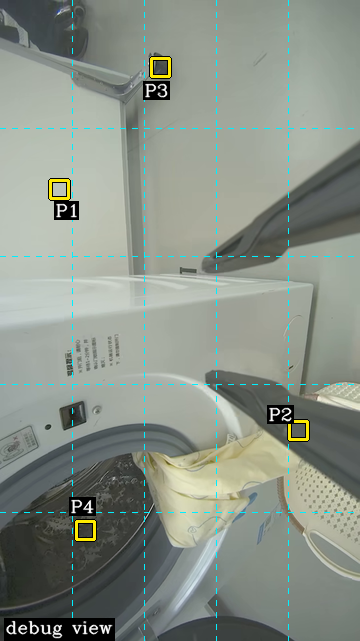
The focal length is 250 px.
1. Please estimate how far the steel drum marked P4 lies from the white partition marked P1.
About 83.6 centimeters, straight-line.
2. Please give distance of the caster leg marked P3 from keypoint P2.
About 97.4 centimeters.
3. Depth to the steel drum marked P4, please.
Maybe 48.8 centimeters.
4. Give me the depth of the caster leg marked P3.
Roughly 67.2 centimeters.
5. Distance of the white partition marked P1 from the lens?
The white partition marked P1 sits about 67.6 centimeters away.
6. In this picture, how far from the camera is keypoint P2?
Somewhere near 6.2 centimeters.
